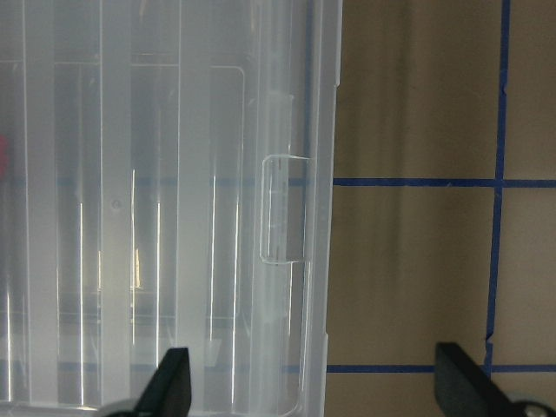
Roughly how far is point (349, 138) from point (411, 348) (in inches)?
11.03

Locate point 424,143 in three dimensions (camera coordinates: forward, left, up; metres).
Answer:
(0.494, -0.174, 0.076)

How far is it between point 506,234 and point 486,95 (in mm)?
174

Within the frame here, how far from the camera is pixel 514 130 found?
492 millimetres

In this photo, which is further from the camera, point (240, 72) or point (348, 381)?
point (348, 381)

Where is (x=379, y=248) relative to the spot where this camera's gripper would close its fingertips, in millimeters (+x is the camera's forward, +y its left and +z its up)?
(345, -110, 7)

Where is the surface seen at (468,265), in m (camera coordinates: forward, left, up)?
(0.507, -0.234, -0.075)

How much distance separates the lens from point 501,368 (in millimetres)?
518

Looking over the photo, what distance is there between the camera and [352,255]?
505 mm

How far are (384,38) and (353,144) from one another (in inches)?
5.18

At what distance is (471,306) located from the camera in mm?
511

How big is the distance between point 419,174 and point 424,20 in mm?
184

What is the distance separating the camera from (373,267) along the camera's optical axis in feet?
1.66

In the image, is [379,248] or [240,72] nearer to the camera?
[240,72]

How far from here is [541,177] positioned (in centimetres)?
49.7

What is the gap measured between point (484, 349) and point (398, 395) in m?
0.13

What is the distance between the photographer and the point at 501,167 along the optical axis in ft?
1.63

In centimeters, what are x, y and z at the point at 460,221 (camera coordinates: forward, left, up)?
(50.2, -22.2, -1.9)

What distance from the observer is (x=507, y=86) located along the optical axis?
1.600 ft

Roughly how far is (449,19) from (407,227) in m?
0.26

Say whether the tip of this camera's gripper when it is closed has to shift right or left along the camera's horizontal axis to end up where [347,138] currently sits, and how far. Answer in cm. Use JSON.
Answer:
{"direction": "right", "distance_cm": 6.9}

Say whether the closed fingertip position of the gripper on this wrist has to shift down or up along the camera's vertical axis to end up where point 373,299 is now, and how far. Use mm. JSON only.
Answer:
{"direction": "down", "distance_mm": 59}

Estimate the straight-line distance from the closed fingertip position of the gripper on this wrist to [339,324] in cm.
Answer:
37.0

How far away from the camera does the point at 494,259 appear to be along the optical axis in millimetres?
506
